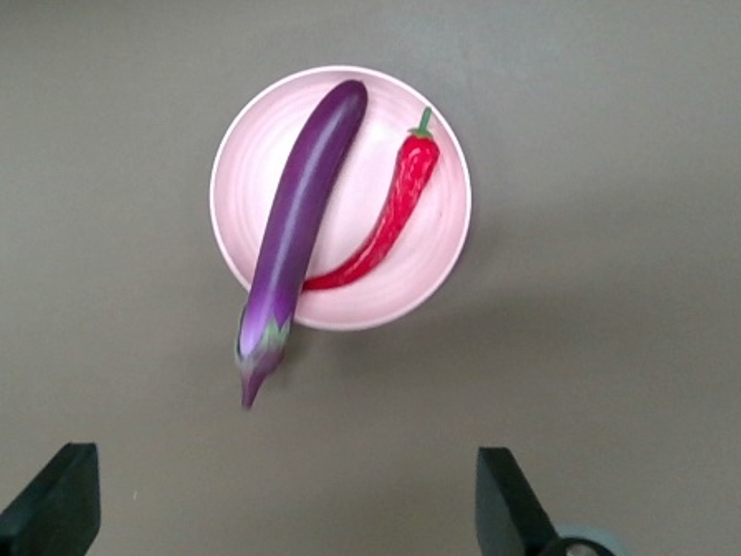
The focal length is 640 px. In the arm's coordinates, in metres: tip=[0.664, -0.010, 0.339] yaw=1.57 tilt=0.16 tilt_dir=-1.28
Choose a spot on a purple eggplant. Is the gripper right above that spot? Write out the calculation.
Purple eggplant: at (301, 212)
Going straight down, the gripper lands at: (383, 241)
Error right in the image ≈ -0.057 m
Error up in the image ≈ 0.026 m
Image right, in the arm's axes = (cos(yaw), sin(yaw)) = (cos(1.57), sin(1.57)) = (0.001, 1.000)
Image up, in the arm's axes = (-sin(yaw), cos(yaw)) = (-1.000, 0.001)
Move = error right × image right + error up × image up = -0.057 × (0.001, 1.000) + 0.026 × (-1.000, 0.001) = (-0.026, -0.057) m
Goal = tip + move = (0.664, -0.010) + (-0.026, -0.057) = (0.638, -0.067) m
Length of the move = √((-0.026)² + (-0.057)²) = 0.063 m
Lined up (within 0.02 m)? 0.063 ≥ 0.02, so no
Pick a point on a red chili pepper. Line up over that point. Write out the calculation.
Red chili pepper: at (389, 219)
Going straight down, the gripper lands at: (383, 241)
Error right in the image ≈ 0.005 m
Error up in the image ≈ 0.018 m
Image right, in the arm's axes = (cos(yaw), sin(yaw)) = (cos(1.57), sin(1.57)) = (0.001, 1.000)
Image up, in the arm's axes = (-sin(yaw), cos(yaw)) = (-1.000, 0.001)
Move = error right × image right + error up × image up = 0.005 × (0.001, 1.000) + 0.018 × (-1.000, 0.001) = (-0.018, 0.005) m
Goal = tip + move = (0.664, -0.010) + (-0.018, 0.005) = (0.646, -0.005) m
Length of the move = √((-0.018)² + 0.005²) = 0.019 m
Lined up before moving (within 0.02 m)? 0.019 < 0.02, so yes
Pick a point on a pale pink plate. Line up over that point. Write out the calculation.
Pale pink plate: at (237, 169)
Going straight down, the gripper lands at: (383, 241)
Error right in the image ≈ -0.113 m
Error up in the image ≈ 0.056 m
Image right, in the arm's axes = (cos(yaw), sin(yaw)) = (cos(1.57), sin(1.57)) = (0.001, 1.000)
Image up, in the arm's axes = (-sin(yaw), cos(yaw)) = (-1.000, 0.001)
Move = error right × image right + error up × image up = -0.113 × (0.001, 1.000) + 0.056 × (-1.000, 0.001) = (-0.056, -0.113) m
Goal = tip + move = (0.664, -0.010) + (-0.056, -0.113) = (0.608, -0.123) m
Length of the move = √((-0.056)² + (-0.113)²) = 0.126 m
Lined up before moving (within 0.02 m)? 0.126 ≥ 0.02, so no
